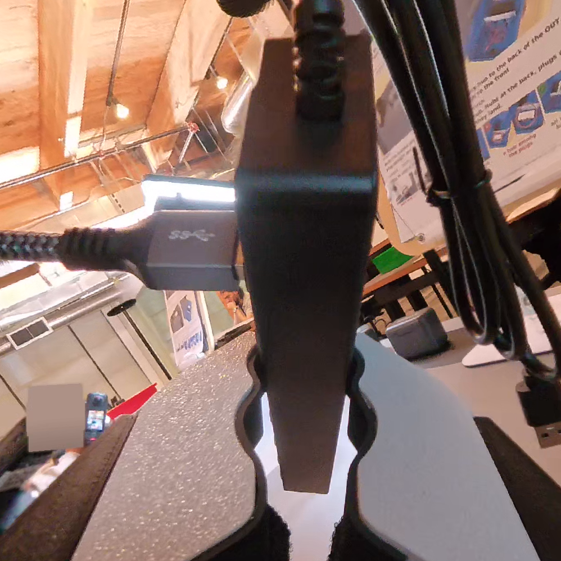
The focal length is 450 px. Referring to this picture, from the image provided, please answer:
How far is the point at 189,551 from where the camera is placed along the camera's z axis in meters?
0.06

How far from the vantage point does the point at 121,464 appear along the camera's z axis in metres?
0.08

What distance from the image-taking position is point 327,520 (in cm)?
36.3

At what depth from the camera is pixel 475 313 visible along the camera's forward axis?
122 mm

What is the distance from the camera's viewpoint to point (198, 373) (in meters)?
0.11
